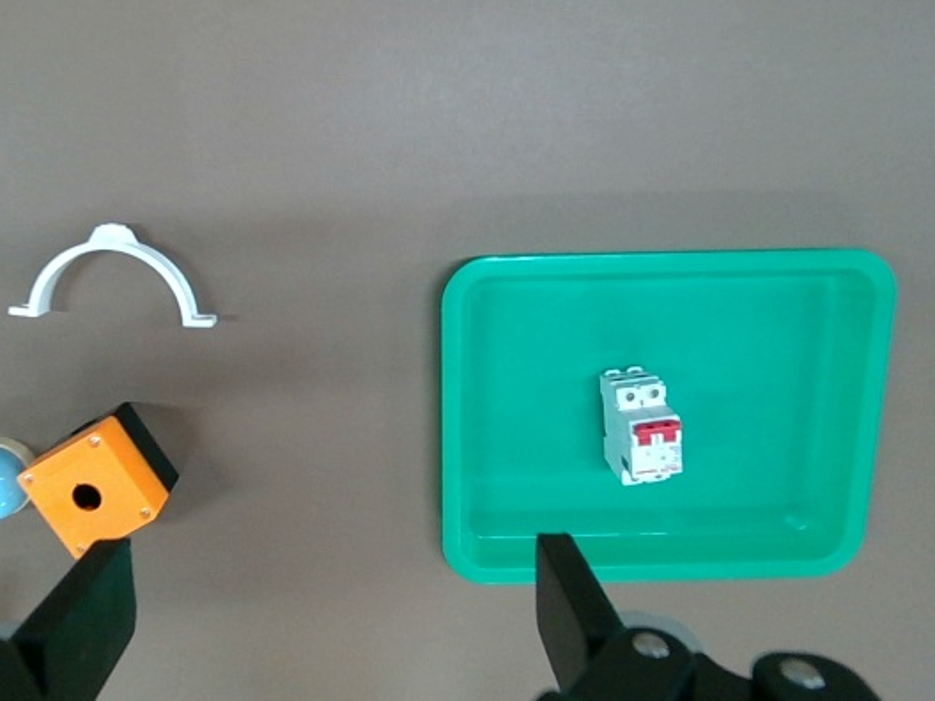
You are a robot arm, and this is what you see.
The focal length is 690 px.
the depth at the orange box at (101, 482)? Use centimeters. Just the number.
48.7
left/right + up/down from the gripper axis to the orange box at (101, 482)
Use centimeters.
left by 18.5, down by 10.9
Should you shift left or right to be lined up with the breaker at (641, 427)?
right
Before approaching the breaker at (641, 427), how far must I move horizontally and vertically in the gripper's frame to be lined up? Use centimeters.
right by 19.5, down by 6.5
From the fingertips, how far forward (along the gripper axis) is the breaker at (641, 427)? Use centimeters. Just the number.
30.2
